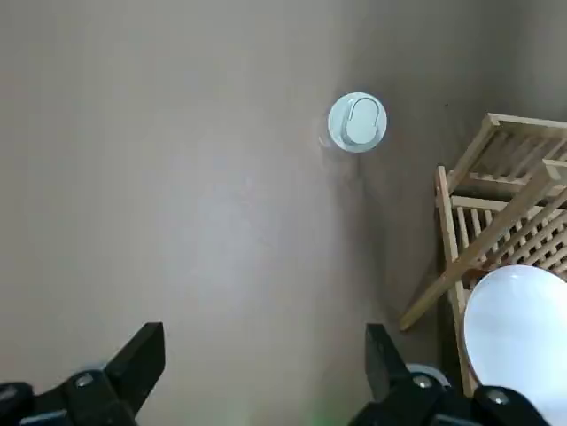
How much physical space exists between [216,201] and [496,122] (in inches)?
17.22

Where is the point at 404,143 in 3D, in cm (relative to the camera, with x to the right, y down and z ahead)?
(19.9, -12.5, 57.3)

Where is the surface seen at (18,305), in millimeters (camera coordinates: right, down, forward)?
(-509, 167, 650)

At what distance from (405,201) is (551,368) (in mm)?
300

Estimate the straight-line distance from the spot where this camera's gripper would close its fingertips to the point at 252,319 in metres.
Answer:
0.51

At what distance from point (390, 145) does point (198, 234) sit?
1.200 feet

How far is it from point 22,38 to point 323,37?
1.618 ft

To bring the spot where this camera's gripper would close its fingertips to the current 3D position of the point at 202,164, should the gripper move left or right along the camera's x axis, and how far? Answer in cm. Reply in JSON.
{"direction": "left", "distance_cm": 13.4}

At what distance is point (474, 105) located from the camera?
0.56 meters

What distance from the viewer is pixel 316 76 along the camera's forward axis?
1.829 feet

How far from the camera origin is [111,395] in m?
0.09

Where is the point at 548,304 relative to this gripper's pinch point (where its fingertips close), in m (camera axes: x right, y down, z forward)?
(0.345, 0.060, 0.278)

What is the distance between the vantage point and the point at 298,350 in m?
0.65

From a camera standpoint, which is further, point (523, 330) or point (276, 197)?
point (276, 197)

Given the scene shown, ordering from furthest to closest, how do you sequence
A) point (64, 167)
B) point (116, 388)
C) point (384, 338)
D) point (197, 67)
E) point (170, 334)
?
point (170, 334) > point (64, 167) > point (197, 67) > point (384, 338) > point (116, 388)

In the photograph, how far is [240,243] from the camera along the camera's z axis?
61.6 centimetres

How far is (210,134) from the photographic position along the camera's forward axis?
1.905ft

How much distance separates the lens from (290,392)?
66.9cm

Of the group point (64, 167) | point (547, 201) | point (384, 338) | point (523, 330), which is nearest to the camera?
point (384, 338)

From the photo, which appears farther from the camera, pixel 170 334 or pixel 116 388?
pixel 170 334

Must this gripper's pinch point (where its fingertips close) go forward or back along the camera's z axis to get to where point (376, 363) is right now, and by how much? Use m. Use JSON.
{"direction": "back", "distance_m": 0.036}

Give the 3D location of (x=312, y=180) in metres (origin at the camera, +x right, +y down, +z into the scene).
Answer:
(0.047, -0.064, 0.590)

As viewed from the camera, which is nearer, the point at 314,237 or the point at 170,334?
the point at 314,237

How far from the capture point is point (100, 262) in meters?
0.63

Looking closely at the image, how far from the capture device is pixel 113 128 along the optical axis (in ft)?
1.92

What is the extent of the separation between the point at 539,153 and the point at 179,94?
0.56m

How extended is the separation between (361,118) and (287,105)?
26.6 cm
